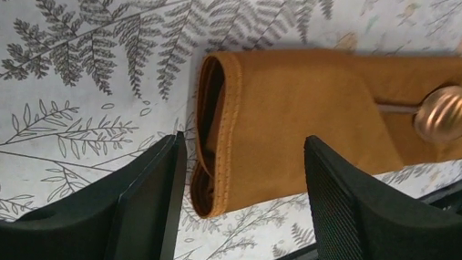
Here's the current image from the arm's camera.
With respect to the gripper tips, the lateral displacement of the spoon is 14.8 centimeters to the right.
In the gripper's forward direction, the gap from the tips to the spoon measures 9.1 centimeters.
